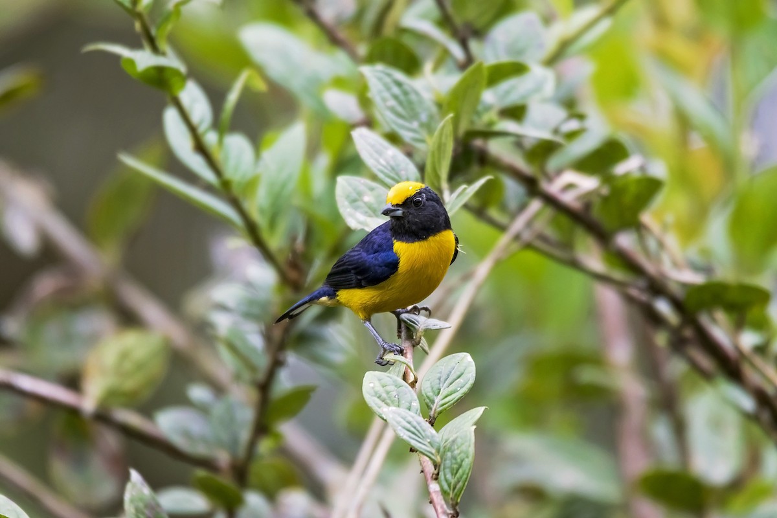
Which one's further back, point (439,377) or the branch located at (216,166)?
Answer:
branch located at (216,166)
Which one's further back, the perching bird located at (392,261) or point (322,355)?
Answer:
point (322,355)
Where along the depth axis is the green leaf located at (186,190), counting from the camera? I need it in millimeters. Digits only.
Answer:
612
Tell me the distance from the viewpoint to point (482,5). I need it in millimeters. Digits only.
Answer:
657
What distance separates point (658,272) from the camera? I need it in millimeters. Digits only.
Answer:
686
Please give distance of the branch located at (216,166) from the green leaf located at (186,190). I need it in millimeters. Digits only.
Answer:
22
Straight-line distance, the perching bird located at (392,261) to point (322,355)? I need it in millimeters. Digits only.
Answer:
161
